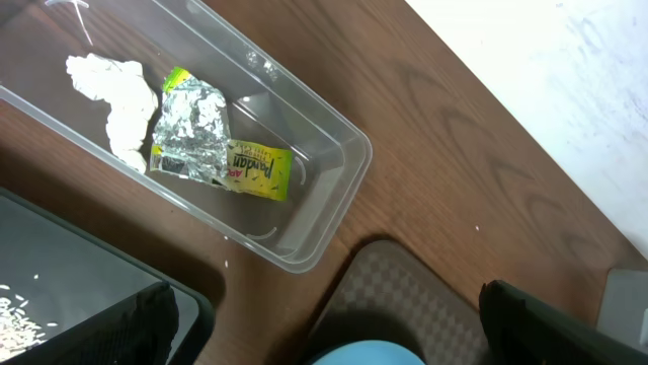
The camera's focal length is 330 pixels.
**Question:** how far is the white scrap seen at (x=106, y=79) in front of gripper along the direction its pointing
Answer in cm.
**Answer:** Approximately 20.2 cm.

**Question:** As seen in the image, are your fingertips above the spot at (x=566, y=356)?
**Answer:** Yes.

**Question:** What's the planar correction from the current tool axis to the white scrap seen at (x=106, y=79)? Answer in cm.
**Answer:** Left by 17.8 cm, then up by 3.2 cm.

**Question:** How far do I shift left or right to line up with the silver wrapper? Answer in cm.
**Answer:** Left by 11.8 cm.

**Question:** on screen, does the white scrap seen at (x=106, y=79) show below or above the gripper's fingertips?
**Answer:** Above.

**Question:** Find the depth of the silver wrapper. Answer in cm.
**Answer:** Approximately 29.0 cm.

